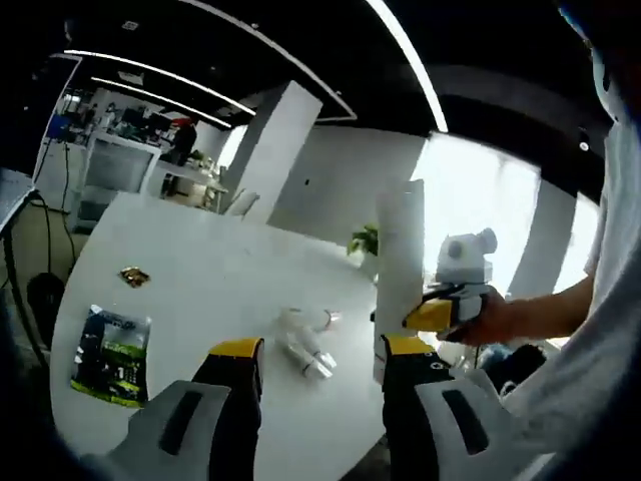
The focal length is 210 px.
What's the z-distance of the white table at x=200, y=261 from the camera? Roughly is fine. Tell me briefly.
Approximately 20 inches.
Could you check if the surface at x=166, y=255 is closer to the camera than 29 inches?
yes
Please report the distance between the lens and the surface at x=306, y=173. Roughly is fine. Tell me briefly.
Roughly 142 inches.
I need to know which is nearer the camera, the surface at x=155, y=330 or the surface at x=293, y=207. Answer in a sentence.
That would be the surface at x=155, y=330.
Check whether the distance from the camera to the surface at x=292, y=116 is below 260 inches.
yes
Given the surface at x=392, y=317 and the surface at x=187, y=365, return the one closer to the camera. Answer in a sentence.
The surface at x=392, y=317 is nearer.
